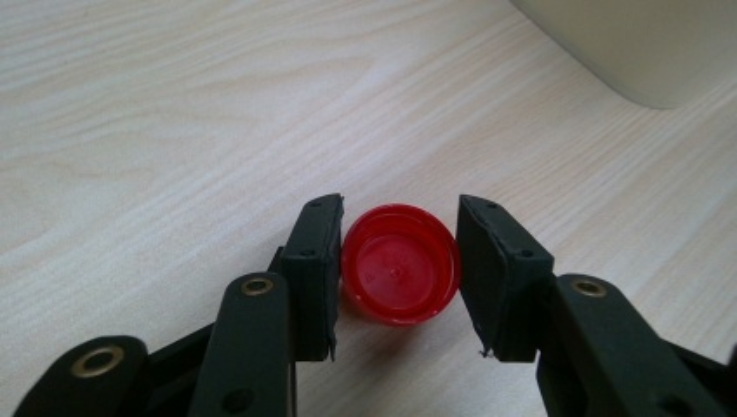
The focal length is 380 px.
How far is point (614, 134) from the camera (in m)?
0.158
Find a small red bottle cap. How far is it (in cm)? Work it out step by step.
Location: (400, 278)
Endpoints: (400, 205), (400, 325)
Span in the image = 325 - 205 = 120 px
True span ≈ 2.9 cm
Depth = focal length · true span / span in the image = 380 · 2.9 / 120 = 9.2 cm
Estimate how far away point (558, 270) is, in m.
0.127
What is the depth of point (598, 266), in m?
0.129
